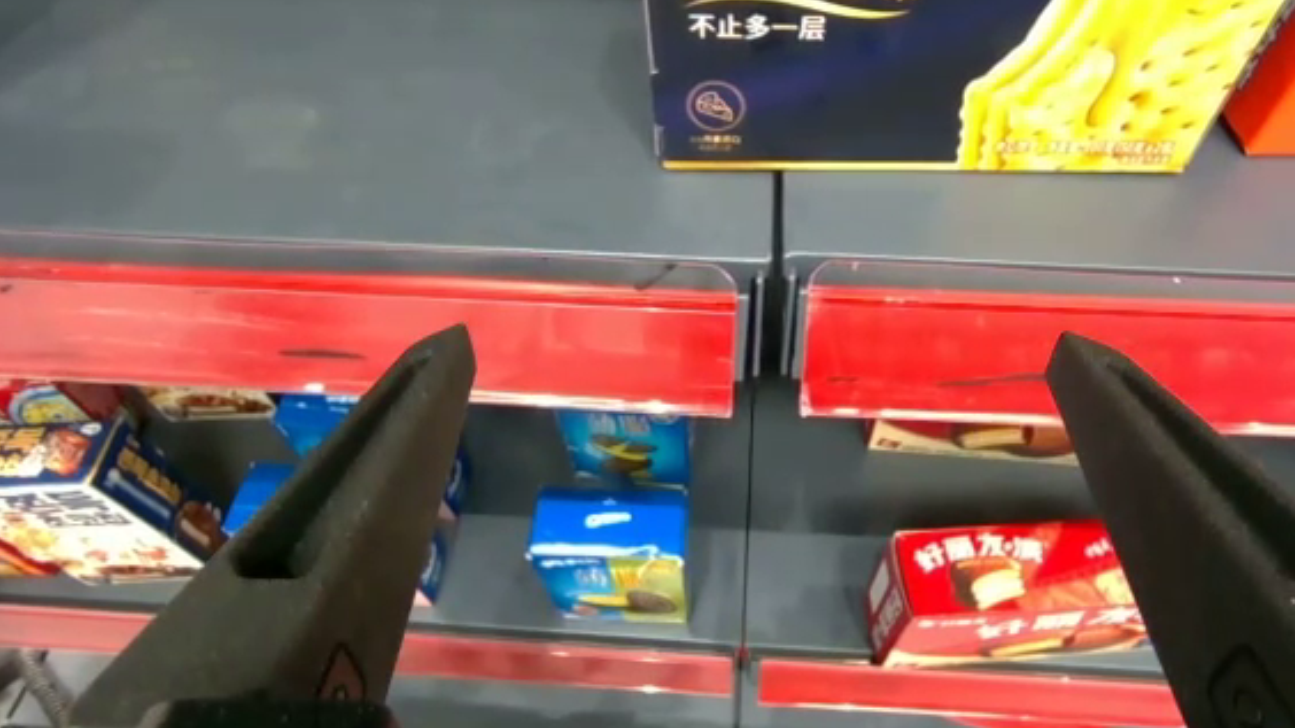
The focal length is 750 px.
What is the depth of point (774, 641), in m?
0.552
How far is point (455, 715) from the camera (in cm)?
60.9
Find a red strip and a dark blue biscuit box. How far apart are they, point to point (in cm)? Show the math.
Red strip: pixel (35, 628), depth ≈ 58.9 cm
Dark blue biscuit box: pixel (607, 538), depth ≈ 47.2 cm
Offset across the image ≈ 47.4 cm
Depth offset = 58.9 − 47.2 = 11.7 cm
Total distance = √(offset across the image² + depth offset²) = √(47.4² + 11.7²) = 48.8 cm
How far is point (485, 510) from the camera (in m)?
0.605
